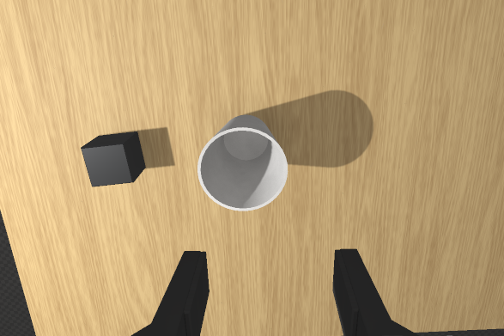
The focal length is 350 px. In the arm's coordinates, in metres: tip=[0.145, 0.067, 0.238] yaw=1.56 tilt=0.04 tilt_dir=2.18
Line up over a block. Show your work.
Block: at (113, 159)
Where the gripper would land: (261, 105)
Offset right in the picture ≈ -0.165 m
Offset up in the picture ≈ -0.048 m
Picture right, in the arm's axes = (cos(yaw), sin(yaw)) = (cos(1.56), sin(1.56)) = (0.011, 1.000)
Picture up, in the arm's axes = (-sin(yaw), cos(yaw)) = (-1.000, 0.011)
Move = offset right * picture right + offset up * picture up = -0.165 * (0.011, 1.000) + (-0.048) * (-1.000, 0.011) = (0.046, -0.166) m
Target = tip + move = (0.145, 0.067) + (0.046, -0.166) = (0.191, -0.099) m
Length of the move = sqrt(0.046^2 + (-0.166)^2) = 0.172 m
Already lined up (within 0.02 m)? 0.172 >= 0.02, so no
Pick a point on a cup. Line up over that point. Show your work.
Cup: at (243, 165)
Where the gripper would land: (261, 105)
Offset right in the picture ≈ -0.023 m
Offset up in the picture ≈ -0.070 m
Picture right, in the arm's axes = (cos(yaw), sin(yaw)) = (cos(1.56), sin(1.56)) = (0.011, 1.000)
Picture up, in the arm's axes = (-sin(yaw), cos(yaw)) = (-1.000, 0.011)
Move = offset right * picture right + offset up * picture up = -0.023 * (0.011, 1.000) + (-0.070) * (-1.000, 0.011) = (0.070, -0.024) m
Target = tip + move = (0.145, 0.067) + (0.070, -0.024) = (0.215, 0.043) m
Length of the move = sqrt(0.070^2 + (-0.024)^2) = 0.074 m
Already lined up (within 0.02 m)? 0.074 >= 0.02, so no
